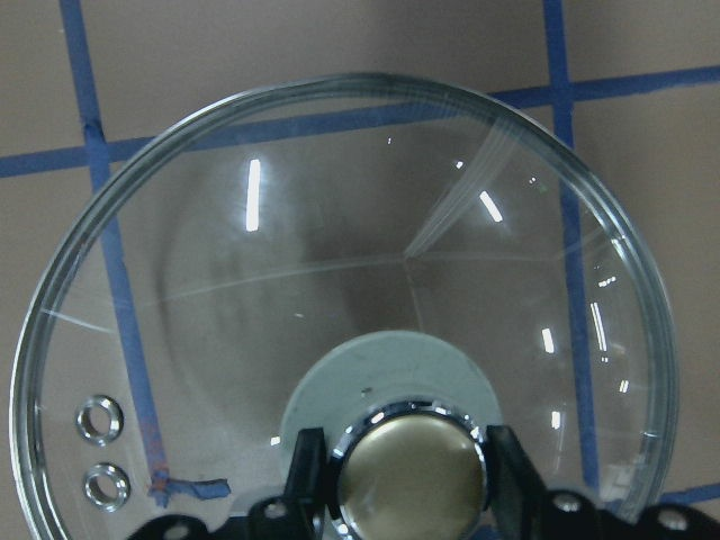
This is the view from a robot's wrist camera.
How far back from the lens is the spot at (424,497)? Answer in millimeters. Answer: About 138 mm from the camera.
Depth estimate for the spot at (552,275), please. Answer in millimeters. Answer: Somewhere near 279 mm.
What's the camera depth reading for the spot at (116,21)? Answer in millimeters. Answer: Roughly 251 mm.
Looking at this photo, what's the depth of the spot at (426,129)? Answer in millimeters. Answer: The depth is 264 mm.
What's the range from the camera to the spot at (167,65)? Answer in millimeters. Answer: Somewhere near 255 mm.
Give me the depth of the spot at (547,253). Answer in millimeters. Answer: Somewhere near 277 mm.
